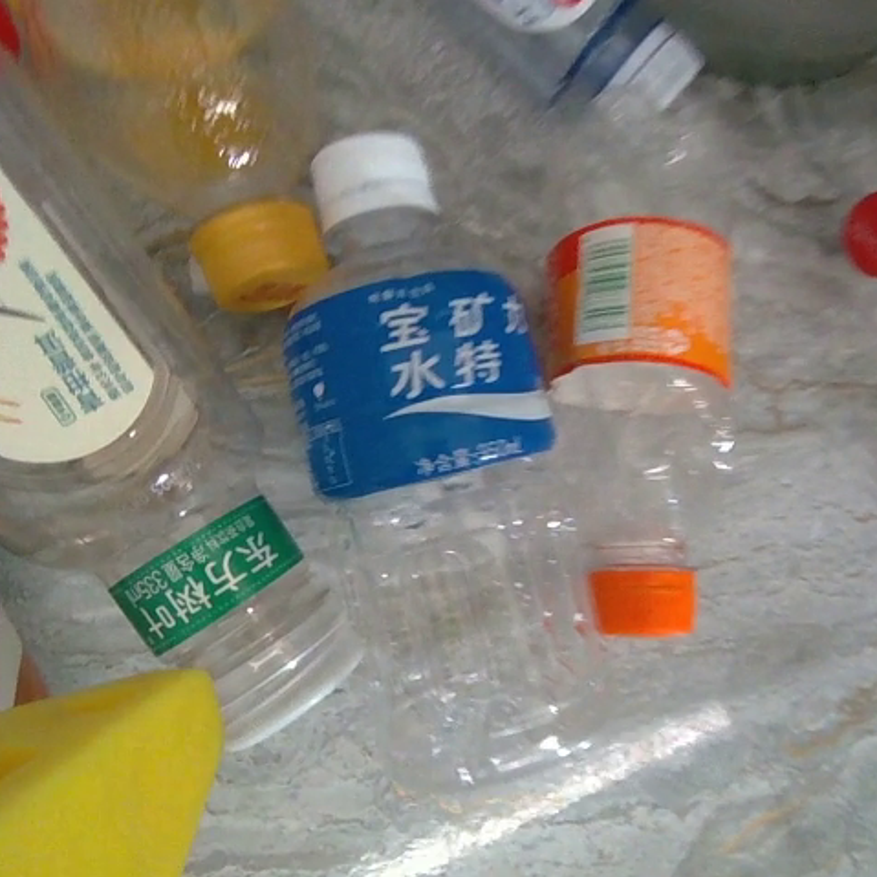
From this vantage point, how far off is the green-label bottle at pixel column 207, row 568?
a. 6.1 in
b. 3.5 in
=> a
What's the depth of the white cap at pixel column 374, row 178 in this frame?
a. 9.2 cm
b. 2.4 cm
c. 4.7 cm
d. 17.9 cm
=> d
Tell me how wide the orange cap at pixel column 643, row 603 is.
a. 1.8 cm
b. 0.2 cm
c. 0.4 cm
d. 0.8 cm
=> a
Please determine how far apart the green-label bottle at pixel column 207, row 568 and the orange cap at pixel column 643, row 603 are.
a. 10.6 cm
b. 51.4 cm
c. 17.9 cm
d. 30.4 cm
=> a
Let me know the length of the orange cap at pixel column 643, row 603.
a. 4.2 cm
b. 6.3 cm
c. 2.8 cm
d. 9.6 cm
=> c
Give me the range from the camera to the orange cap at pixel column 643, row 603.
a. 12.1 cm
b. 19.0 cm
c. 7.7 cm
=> b
